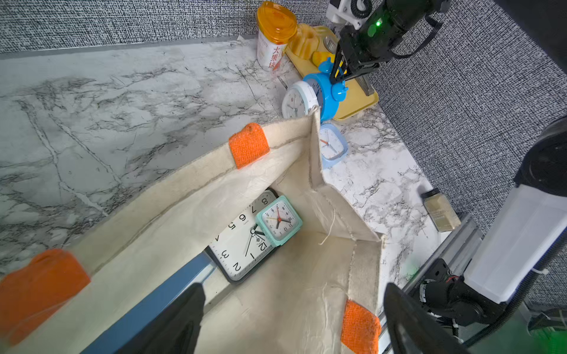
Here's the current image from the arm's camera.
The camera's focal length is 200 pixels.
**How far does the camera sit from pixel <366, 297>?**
18.4 centimeters or so.

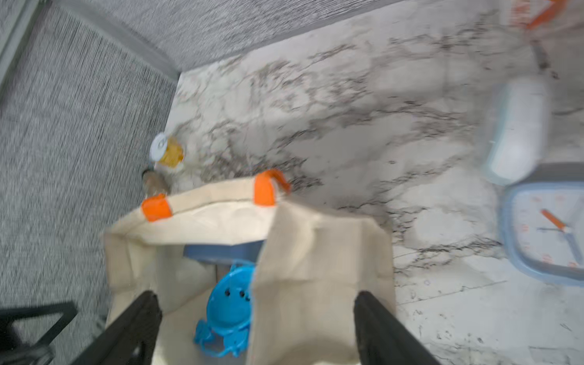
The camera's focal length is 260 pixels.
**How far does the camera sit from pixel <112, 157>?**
67.9 centimeters or so.

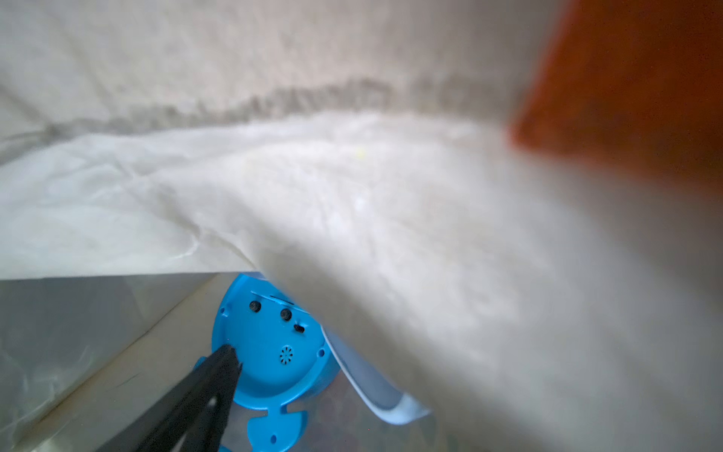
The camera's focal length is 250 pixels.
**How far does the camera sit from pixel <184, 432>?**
6.9 centimeters or so.

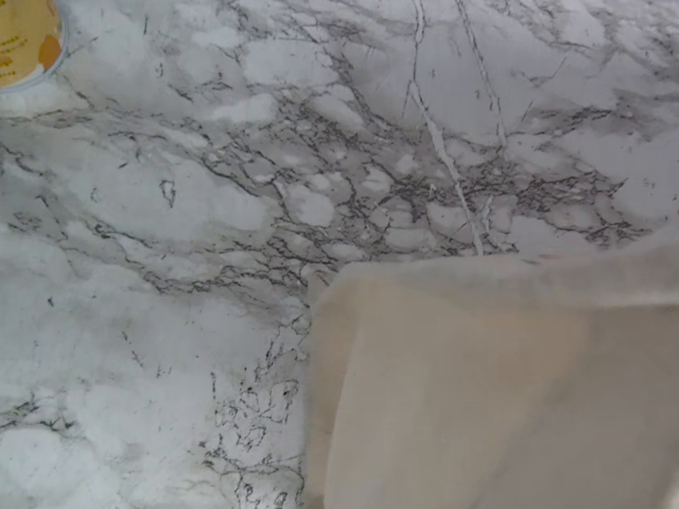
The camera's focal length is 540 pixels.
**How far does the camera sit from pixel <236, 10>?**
38.9 centimeters or so.

